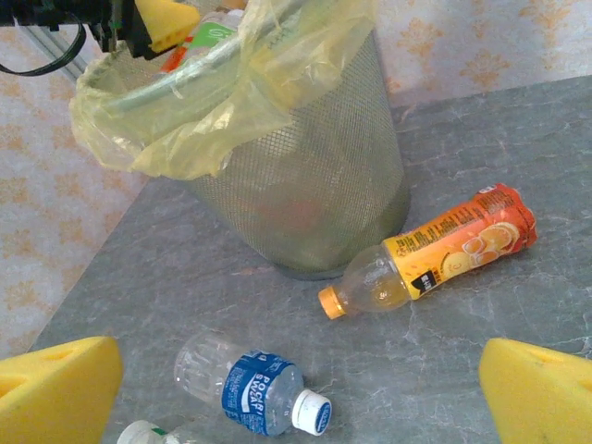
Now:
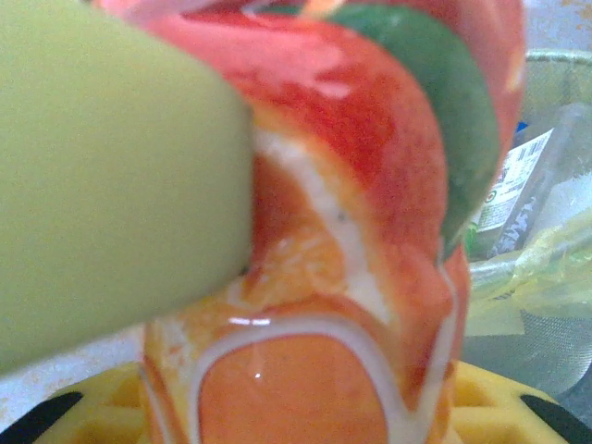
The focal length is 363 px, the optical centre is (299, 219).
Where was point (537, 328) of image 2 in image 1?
[318, 136]
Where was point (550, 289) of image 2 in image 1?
[282, 54]
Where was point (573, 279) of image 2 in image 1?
[297, 41]
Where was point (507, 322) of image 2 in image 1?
[267, 107]
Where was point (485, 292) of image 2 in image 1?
[229, 71]
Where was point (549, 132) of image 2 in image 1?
out of view
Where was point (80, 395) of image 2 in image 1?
on the gripper
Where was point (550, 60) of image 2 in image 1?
out of view
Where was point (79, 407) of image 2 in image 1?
on the gripper
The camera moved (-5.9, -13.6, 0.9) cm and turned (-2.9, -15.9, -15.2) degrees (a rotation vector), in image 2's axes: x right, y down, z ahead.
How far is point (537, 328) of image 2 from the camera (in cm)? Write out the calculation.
Match in image 1: (318, 136)
Lens distortion: small
With the camera's turn undone = (318, 136) rotated by (2.9, 15.9, 15.2) degrees = (449, 133)
Parallax in y = 133 - 328 = -195 px
Pixels from centre = 133 - 219 = -86 px
Depth = (focal length · move down - pixels from centre · move ahead) / parallax = (363 · (-13.6) - (-86) · 0.9) / (-195) = (-4936.8 - (-77.4)) / (-195) = -4859.4 / (-195) = 24.9 cm
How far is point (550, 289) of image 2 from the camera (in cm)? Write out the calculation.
Match in image 1: (282, 54)
Lens distortion: small
With the camera's turn undone = (282, 54) rotated by (2.9, 15.9, 15.2) degrees = (434, 39)
Parallax in y = 39 - 289 = -250 px
Pixels from centre = 39 - 219 = -180 px
Depth = (focal length · move down - pixels from centre · move ahead) / parallax = (363 · (-13.6) - (-180) · 0.9) / (-250) = (-4936.8 - (-162)) / (-250) = -4774.8 / (-250) = 19.1 cm
